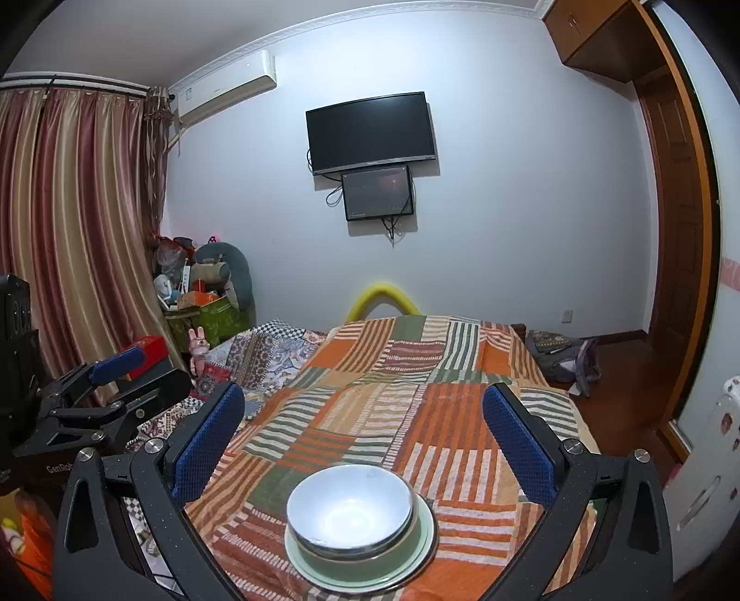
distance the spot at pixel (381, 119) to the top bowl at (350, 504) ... 5.7 ft
